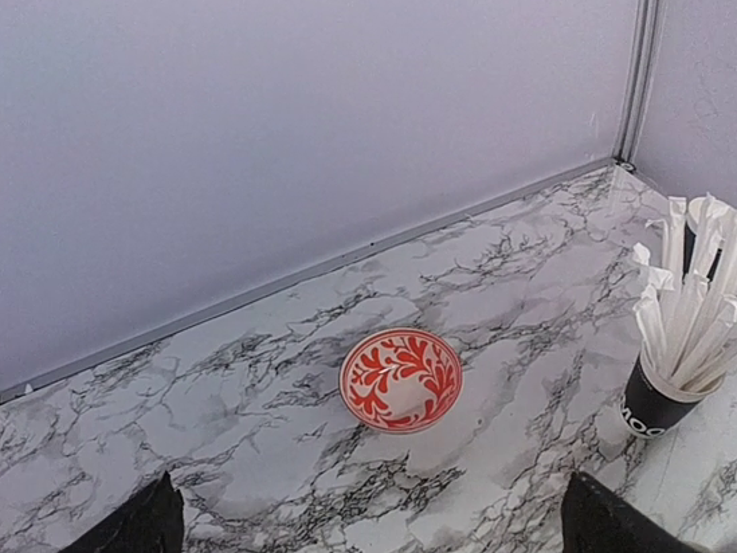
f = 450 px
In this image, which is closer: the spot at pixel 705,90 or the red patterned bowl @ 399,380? the red patterned bowl @ 399,380
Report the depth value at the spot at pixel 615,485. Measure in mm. 357 millimeters
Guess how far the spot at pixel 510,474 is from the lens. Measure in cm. 38.6 centimeters
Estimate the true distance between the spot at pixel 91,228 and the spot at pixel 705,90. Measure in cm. 92.3 centimeters
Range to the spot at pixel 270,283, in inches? 23.9 inches
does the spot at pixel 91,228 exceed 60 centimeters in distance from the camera no
